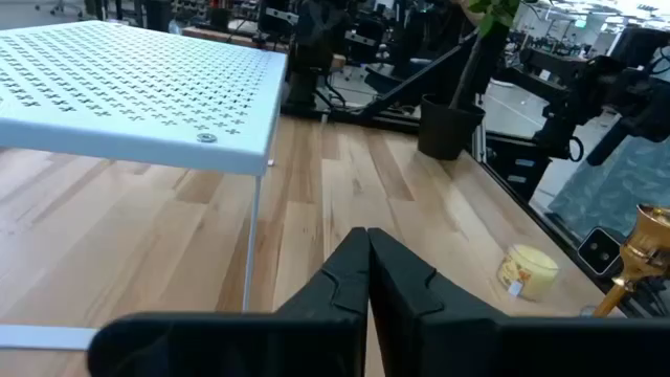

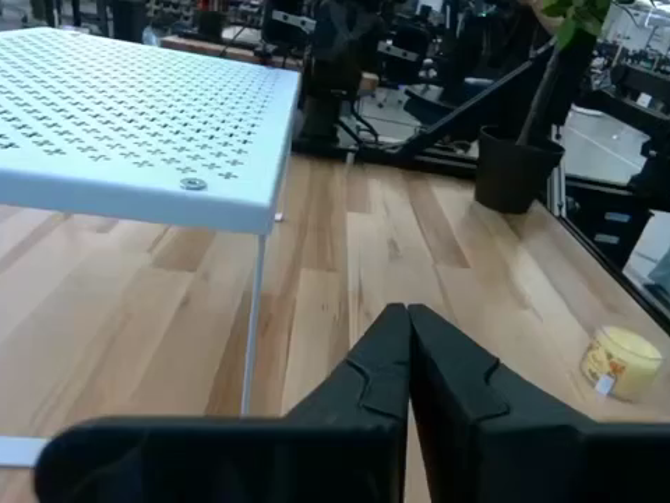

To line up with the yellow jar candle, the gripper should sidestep right.
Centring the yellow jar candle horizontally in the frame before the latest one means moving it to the left.
